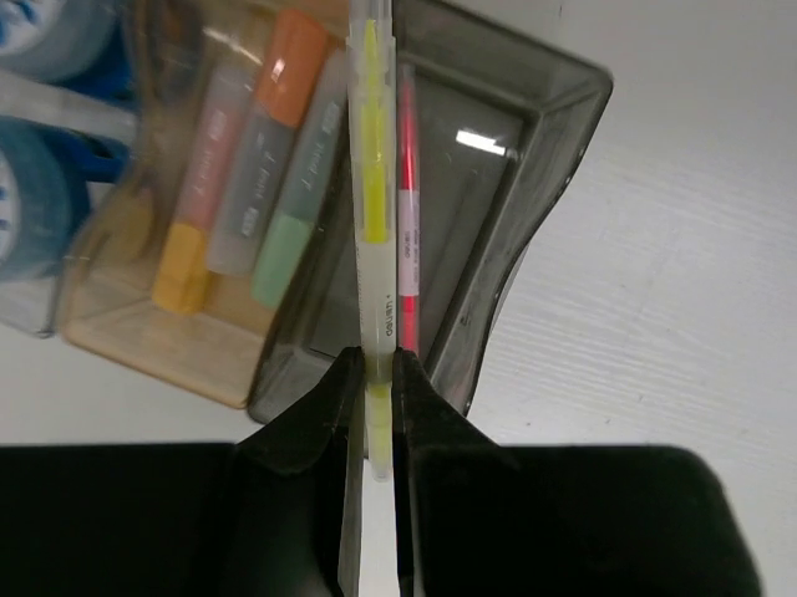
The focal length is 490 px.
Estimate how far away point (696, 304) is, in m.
0.230
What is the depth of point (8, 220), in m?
0.167
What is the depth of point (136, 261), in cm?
22.7
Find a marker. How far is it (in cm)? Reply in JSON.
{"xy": [297, 52], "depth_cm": 20.1}
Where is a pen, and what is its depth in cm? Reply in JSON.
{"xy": [377, 254], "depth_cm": 11.7}
